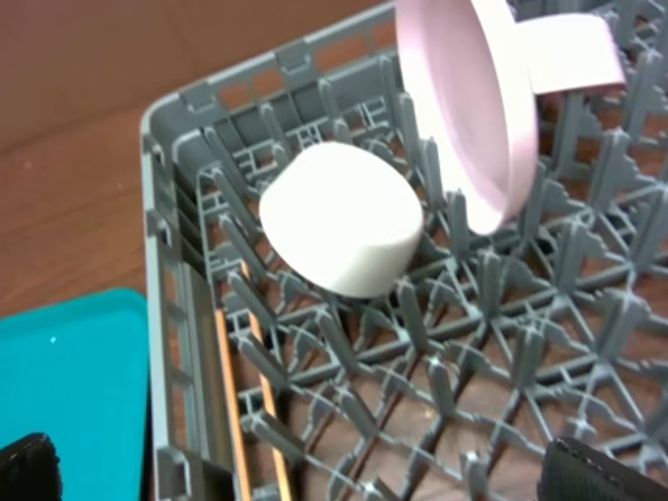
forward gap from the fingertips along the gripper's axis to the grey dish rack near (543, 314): 24 centimeters
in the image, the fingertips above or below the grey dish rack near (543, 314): below
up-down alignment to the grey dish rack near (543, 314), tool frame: 10 centimeters down
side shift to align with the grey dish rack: 17 centimeters to the right
